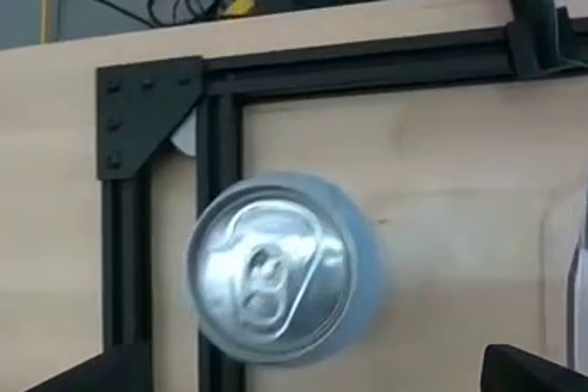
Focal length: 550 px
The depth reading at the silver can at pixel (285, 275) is 7 inches.
